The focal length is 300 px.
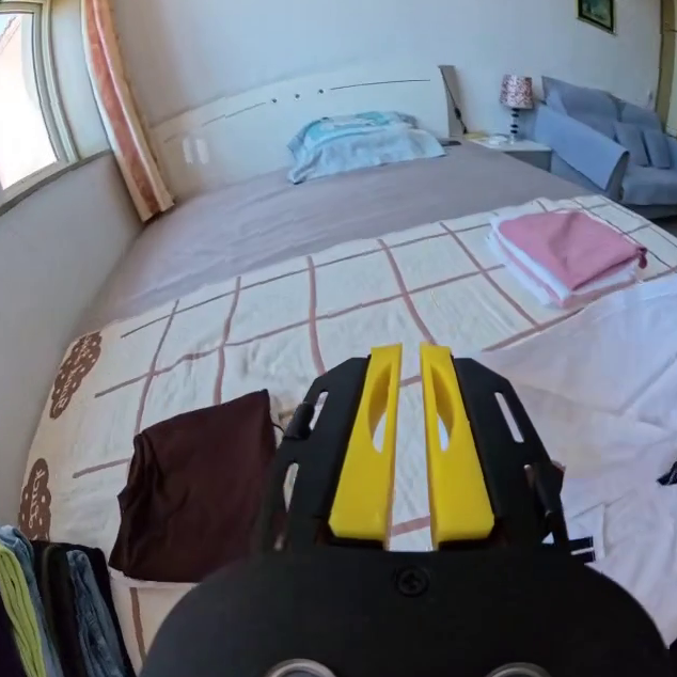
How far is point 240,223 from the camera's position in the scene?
124.2 cm

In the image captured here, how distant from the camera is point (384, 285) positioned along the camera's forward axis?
0.689 metres

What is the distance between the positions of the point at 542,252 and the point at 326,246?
1.993ft

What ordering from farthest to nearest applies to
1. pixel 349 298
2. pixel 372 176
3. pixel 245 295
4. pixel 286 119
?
1. pixel 286 119
2. pixel 372 176
3. pixel 245 295
4. pixel 349 298

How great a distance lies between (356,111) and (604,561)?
8.007ft

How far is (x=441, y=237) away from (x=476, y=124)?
2.014m

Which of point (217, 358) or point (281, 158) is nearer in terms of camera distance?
point (217, 358)

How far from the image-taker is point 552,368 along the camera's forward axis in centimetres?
42.6

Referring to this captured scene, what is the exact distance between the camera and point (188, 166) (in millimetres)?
1806

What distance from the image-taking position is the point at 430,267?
711 millimetres

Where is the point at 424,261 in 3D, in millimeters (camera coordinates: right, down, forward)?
(216, -201, 735)

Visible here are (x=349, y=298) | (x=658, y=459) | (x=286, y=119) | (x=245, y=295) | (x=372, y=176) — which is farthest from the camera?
(x=286, y=119)

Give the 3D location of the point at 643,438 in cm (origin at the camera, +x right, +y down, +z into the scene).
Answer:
(45.8, 15.3, 28.2)

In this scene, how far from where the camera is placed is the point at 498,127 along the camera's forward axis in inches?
76.32

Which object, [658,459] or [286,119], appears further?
[286,119]

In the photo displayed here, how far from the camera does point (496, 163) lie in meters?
1.321

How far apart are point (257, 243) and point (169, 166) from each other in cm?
147.8

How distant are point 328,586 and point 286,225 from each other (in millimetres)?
1166

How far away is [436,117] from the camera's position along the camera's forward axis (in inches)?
71.59

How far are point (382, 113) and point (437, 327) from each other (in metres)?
1.920

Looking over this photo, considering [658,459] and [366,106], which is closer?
[658,459]

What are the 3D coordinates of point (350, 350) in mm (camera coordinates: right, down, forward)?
(22, 23, 561)

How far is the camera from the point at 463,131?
76.88 inches
